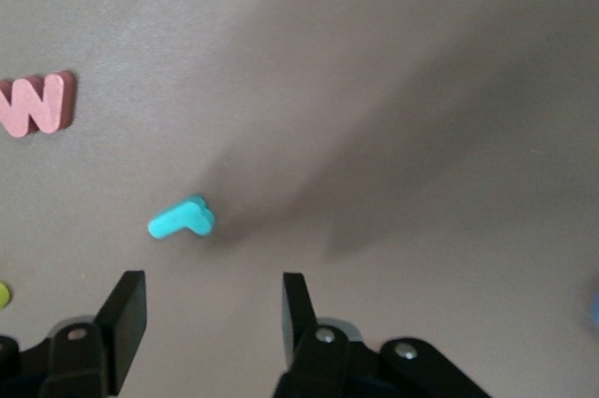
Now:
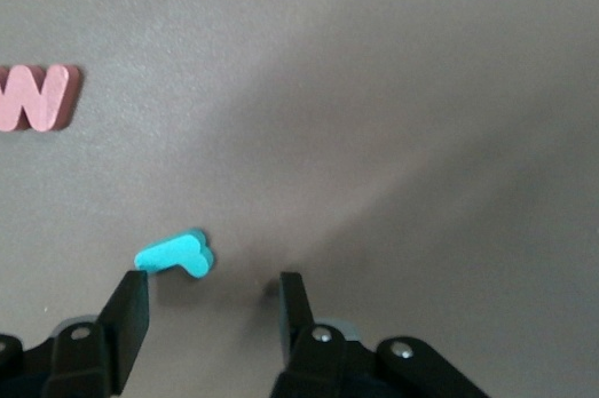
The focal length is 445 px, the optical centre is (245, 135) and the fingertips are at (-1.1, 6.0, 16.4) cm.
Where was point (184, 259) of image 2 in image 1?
[189, 222]
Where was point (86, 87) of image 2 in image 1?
[80, 88]
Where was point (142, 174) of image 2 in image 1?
[142, 156]
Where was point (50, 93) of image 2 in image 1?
[51, 99]
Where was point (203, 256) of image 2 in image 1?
[205, 218]
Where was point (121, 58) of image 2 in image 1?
[106, 59]
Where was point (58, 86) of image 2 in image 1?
[57, 92]
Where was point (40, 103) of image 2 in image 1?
[44, 109]
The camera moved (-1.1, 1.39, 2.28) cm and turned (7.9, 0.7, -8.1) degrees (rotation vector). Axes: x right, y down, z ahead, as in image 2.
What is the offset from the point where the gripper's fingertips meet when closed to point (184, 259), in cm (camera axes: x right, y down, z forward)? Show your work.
Match in image 1: (189, 222)
Lens distortion: small
Corrected for the turn = (189, 222) rotated by (-7.9, -0.7, 8.1) degrees = (165, 278)
Parallax in x = 165 − 184 = -19 px
Pixels from centre = 165 − 245 = -80 px
Depth = (focal length × move right − pixels from centre × move ahead) ÷ parallax = (445 × (-1.1) − (-80) × 2.28) ÷ (-19) = (-489.5 − (-182.4)) ÷ (-19) = -307.1 ÷ (-19) = 16.2 cm
Right of the camera = (x − centre x) × depth ÷ focal length = (184 − 245) × 16.2 ÷ 445 = -2.2 cm
Down from the camera = (y − centre y) × depth ÷ focal length = (259 − 135) × 16.2 ÷ 445 = 4.5 cm
From the fingertips = (right, down, depth) − fingertips = (-2.2, 4.5, 16.2) − (-1.1, 6.0, 16.4) = (-1.1, -1.5, -0.2) cm
Is that point where the fingertips would close? maybe
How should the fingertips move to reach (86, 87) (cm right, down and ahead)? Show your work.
Match in image 1: (80, 88)
Lens distortion: small
Corrected for the turn = (80, 88) rotated by (-7.9, -0.7, 8.1) degrees = (79, 126)
Parallax in y = 126 − 87 = 39 px
Pixels from centre = 126 − 135 = -9 px
Depth = (focal length × move down − pixels from centre × move ahead) ÷ parallax = (445 × 1.39 − (-9) × 2.28) ÷ 39 = (618.55 − (-20.52)) ÷ 39 = 639.07 ÷ 39 = 16.4 cm
Right of the camera = (x − centre x) × depth ÷ focal length = (86 − 245) × 16.4 ÷ 445 = -5.9 cm
Down from the camera = (y − centre y) × depth ÷ focal length = (87 − 135) × 16.4 ÷ 445 = -1.8 cm
From the fingertips = (right, down, depth) − fingertips = (-5.9, -1.8, 16.4) − (-1.1, 6.0, 16.4) = (-4.8, -7.8, 0.0) cm
Is that point where the fingertips would close? no
